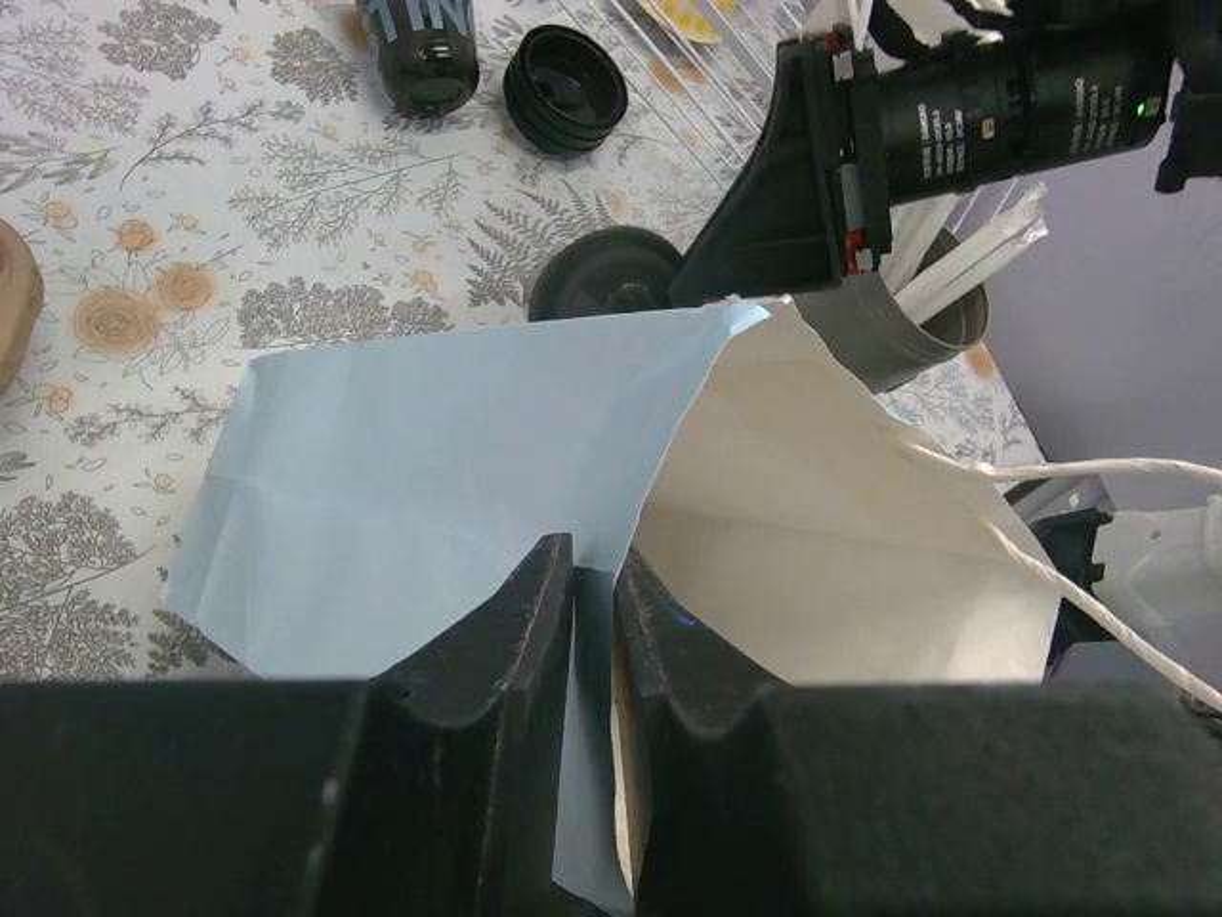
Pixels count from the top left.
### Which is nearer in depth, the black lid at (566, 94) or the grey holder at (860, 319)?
the grey holder

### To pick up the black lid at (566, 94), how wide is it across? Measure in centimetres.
8.5 cm

